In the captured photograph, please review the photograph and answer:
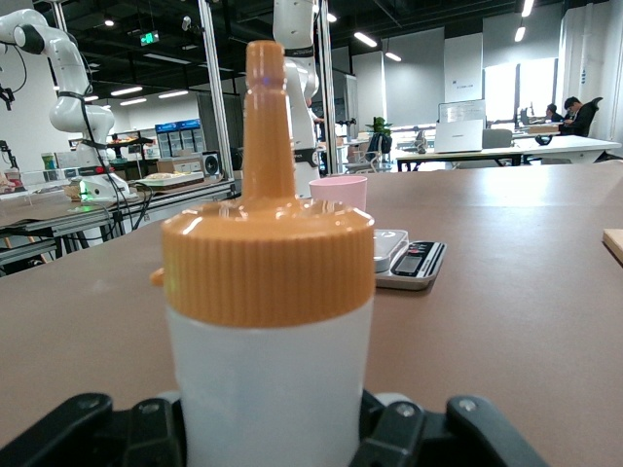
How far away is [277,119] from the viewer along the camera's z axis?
0.307ft

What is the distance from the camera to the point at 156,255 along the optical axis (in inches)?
26.28

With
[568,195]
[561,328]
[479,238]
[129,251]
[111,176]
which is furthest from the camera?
[111,176]

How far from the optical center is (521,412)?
23.6 cm

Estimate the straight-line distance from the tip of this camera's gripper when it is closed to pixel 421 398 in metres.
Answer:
0.135

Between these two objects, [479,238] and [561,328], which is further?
[479,238]

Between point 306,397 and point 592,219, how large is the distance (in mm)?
760

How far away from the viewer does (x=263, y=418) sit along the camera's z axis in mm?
84

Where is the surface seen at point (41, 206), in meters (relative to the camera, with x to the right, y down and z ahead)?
(-1.177, -0.123, 1.610)

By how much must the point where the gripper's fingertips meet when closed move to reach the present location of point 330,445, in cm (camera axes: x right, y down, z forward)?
(1.5, -0.6, -6.9)

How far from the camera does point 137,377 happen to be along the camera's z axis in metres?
0.307

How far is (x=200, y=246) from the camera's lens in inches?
3.06

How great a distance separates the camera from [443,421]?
11.0 centimetres

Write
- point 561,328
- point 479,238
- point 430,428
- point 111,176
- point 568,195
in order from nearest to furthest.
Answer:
point 430,428 < point 561,328 < point 479,238 < point 568,195 < point 111,176

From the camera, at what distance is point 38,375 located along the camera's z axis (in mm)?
323

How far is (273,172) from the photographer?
0.093 metres

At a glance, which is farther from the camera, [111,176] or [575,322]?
[111,176]

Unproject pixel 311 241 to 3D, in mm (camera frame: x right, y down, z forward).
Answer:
(0, 1, 78)

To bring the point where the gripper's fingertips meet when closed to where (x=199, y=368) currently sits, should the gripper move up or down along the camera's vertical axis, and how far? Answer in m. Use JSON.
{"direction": "up", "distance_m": 0.030}

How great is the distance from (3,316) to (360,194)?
0.464 m

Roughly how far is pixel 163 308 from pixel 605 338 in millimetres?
437

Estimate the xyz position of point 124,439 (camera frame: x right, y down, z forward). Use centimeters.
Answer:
(-5.1, 5.4, 9.9)

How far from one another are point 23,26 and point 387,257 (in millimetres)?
1721

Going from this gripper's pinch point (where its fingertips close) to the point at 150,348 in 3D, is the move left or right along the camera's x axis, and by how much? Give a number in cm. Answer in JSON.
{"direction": "left", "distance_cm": 14.3}

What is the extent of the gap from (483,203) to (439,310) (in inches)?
22.33

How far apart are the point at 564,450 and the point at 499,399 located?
1.81 inches

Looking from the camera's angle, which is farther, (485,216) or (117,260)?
(485,216)
